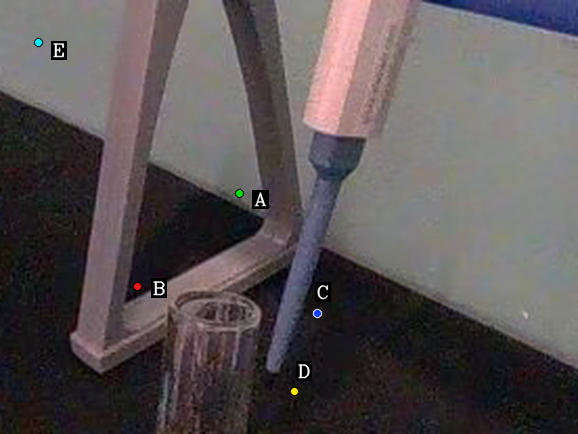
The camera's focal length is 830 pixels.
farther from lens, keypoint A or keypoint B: Keypoint A.
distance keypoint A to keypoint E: 0.240 metres.
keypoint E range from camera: 0.666 metres.
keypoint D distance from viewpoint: 0.410 metres.
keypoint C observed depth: 0.466 metres.
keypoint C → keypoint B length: 0.105 metres.
